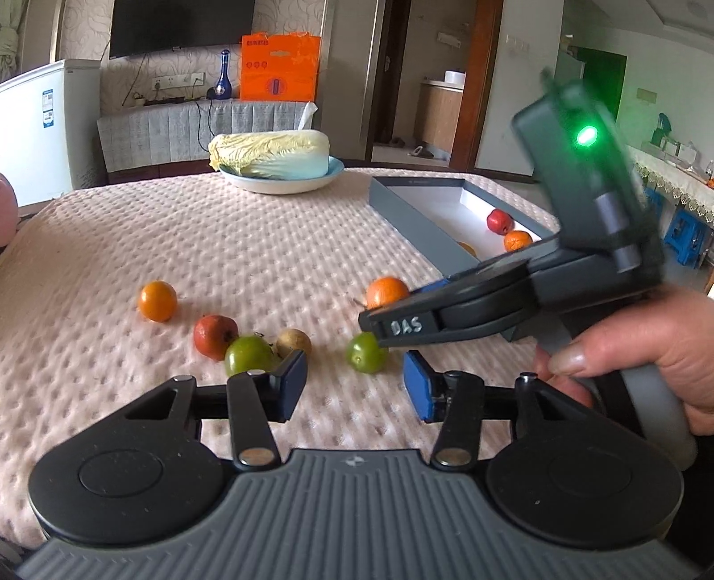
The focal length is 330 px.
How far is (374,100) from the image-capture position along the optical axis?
2.069 m

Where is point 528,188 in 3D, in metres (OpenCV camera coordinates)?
(1.675, -0.890, 2.843)

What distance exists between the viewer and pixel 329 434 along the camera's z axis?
6.71 inches

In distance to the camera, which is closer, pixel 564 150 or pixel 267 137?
pixel 564 150

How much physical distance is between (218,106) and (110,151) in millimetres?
666

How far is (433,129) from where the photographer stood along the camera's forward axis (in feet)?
10.433

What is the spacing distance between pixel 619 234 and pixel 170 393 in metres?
0.144

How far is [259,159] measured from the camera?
46.7 cm

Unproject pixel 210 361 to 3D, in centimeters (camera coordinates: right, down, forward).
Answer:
(-9.8, 5.5, 20.4)

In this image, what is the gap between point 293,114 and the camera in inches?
62.65

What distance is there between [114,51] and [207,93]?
0.738 meters

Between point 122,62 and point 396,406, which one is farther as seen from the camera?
point 122,62

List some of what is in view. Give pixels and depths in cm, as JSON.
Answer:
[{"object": "green fruit", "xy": [366, 352], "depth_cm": 20.5}]

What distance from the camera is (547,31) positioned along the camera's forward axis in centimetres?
199.1

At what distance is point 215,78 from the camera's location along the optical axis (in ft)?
5.437

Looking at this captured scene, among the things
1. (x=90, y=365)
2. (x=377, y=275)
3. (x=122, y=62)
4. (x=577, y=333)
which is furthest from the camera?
(x=122, y=62)

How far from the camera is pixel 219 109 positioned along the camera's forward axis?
1450 millimetres

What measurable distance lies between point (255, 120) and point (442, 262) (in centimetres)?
159.4
